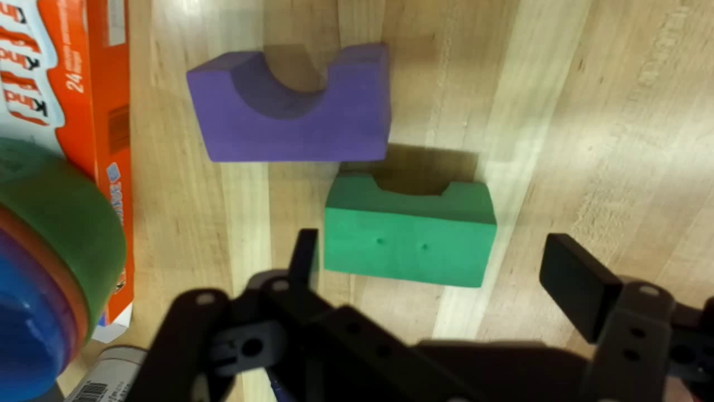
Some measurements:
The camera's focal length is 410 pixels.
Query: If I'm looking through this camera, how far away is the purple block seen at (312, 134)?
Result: Approx. 16.0 cm
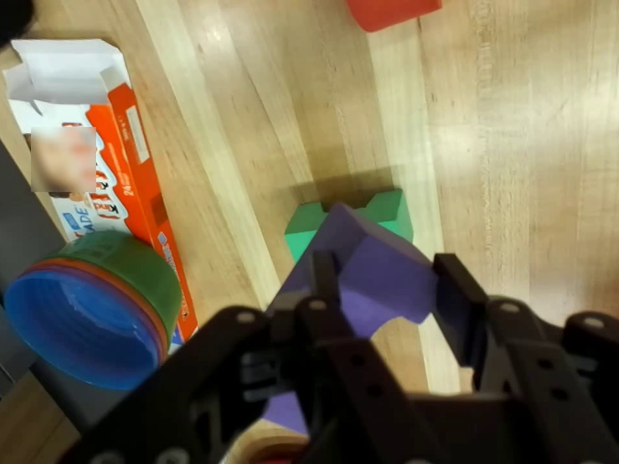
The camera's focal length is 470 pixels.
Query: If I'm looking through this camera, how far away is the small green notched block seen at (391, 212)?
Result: Approx. 28.2 cm
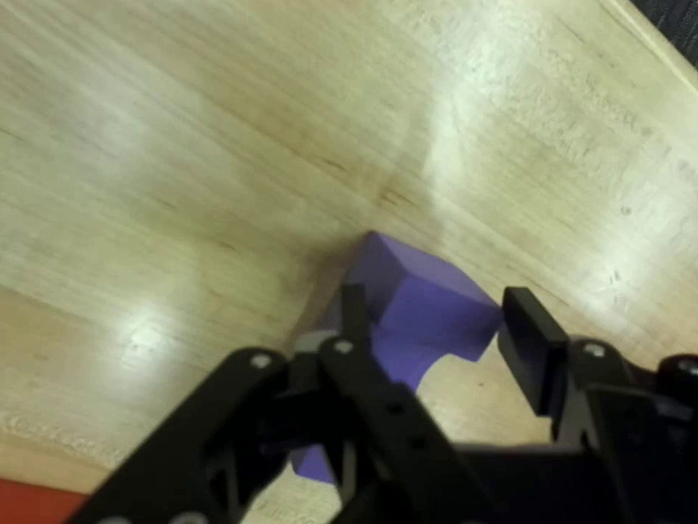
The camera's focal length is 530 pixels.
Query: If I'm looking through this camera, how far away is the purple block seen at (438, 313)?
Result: Approx. 15.9 cm
